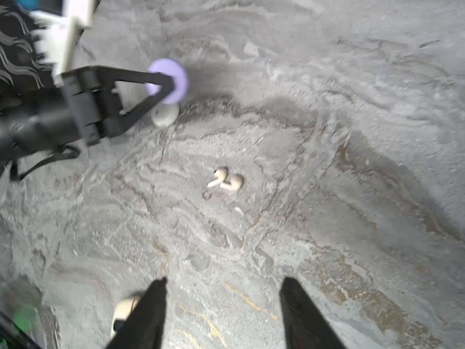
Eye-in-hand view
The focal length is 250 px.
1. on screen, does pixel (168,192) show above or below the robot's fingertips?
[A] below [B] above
B
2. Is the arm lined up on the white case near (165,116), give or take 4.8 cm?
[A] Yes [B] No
B
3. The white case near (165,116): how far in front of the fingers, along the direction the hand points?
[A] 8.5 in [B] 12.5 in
B
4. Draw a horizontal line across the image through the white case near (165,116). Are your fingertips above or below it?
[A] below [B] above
A
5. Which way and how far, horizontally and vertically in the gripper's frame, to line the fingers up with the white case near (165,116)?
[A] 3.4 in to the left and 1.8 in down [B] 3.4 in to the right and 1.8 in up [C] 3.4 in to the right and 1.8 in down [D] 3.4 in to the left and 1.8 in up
A
